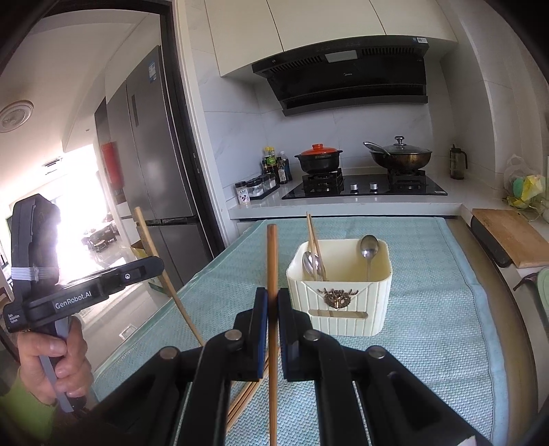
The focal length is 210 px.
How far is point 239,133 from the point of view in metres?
1.071

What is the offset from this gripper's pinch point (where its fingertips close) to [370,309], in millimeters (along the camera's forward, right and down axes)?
(147, 147, 71)

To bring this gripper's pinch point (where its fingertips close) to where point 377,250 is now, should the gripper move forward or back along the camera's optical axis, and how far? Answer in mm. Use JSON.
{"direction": "forward", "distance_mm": 213}

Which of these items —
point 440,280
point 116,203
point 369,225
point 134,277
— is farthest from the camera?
point 116,203

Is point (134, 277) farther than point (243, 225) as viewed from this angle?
No

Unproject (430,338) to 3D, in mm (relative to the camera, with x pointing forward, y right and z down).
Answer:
(252, 272, 172)

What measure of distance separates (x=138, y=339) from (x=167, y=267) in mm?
1187

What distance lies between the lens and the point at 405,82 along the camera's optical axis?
70.6 cm

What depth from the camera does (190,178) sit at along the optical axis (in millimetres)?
939

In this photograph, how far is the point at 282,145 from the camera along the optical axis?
4.311ft

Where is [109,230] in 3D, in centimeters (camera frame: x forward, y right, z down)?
(373.0, -363.1, -16.1)

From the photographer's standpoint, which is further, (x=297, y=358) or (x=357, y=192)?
(x=357, y=192)

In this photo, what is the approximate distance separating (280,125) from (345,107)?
44.0 centimetres

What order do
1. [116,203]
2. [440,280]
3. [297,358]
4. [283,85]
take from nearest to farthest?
[297,358] < [440,280] < [283,85] < [116,203]

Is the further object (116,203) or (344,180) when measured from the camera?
(116,203)

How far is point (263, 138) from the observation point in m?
1.302

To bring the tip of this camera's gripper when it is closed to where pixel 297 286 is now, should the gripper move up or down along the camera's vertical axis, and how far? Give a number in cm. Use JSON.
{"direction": "down", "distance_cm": 3.6}

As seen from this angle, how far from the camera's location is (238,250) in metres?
0.721

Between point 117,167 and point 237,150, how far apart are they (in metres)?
1.077

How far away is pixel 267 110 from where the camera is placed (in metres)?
1.238

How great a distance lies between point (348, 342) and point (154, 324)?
44.4cm

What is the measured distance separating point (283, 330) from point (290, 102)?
1.303 meters

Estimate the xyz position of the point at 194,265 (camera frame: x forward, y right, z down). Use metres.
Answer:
(1.265, -0.488, 0.174)

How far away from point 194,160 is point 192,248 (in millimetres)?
530

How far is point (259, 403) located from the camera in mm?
239

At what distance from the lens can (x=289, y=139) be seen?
1.277m

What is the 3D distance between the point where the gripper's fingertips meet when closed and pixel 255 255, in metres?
0.536
